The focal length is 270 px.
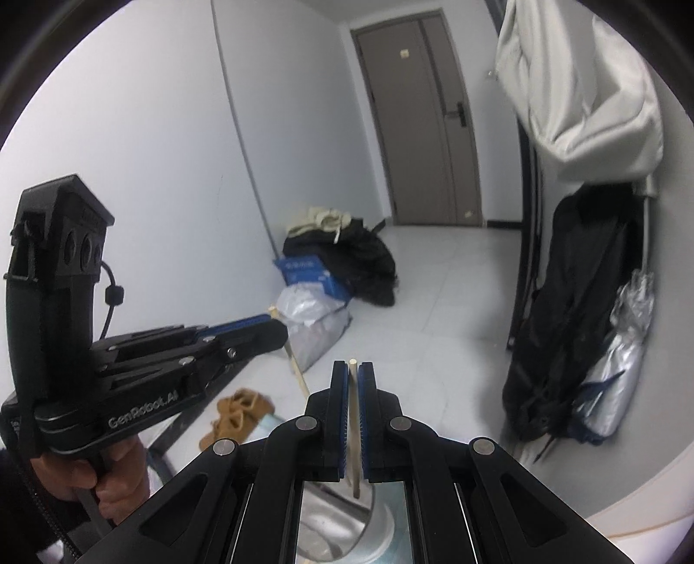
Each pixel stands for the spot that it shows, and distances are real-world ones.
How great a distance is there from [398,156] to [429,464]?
8.042 ft

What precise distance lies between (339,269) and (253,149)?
29.72 inches

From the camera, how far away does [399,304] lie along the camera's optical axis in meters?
1.394

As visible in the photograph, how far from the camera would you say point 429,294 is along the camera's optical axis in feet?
4.608

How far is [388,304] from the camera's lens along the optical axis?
1.377 m

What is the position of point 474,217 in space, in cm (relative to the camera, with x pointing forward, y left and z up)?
(208.5, -105.0, 73.2)

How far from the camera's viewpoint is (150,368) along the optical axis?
87 mm

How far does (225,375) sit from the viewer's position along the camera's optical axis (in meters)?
1.103

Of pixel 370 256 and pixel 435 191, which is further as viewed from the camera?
pixel 435 191

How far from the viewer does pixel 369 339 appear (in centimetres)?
121.0

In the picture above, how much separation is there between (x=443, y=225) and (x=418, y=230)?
24.2 centimetres

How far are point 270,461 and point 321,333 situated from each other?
3.641 ft

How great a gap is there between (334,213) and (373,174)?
121.2cm

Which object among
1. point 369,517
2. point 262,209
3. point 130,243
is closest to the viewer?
point 369,517

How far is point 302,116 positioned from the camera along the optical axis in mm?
1353

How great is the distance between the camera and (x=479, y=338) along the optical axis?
105.0cm

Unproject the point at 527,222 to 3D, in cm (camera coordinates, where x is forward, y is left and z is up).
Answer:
(65.0, -51.4, 23.4)

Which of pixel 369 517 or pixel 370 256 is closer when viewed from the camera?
pixel 369 517

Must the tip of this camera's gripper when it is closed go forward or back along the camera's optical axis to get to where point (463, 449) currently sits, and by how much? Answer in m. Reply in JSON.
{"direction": "back", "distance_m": 0.059}

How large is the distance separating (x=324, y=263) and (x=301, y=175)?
0.626 metres

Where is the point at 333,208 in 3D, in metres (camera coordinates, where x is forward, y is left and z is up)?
(1.759, 0.140, 0.639)

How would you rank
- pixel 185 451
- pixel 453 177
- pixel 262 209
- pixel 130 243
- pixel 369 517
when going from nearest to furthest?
pixel 369 517 < pixel 130 243 < pixel 185 451 < pixel 262 209 < pixel 453 177

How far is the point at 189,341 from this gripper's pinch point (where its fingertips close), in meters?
0.101

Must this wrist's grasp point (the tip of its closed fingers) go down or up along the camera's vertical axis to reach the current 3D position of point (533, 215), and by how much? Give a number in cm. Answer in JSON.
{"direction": "up", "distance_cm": 29.3}

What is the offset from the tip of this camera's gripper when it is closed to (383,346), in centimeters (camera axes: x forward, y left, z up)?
(101.8, -12.7, -16.0)

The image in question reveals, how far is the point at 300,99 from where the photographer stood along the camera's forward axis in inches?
51.30

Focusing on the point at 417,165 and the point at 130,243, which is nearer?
the point at 130,243
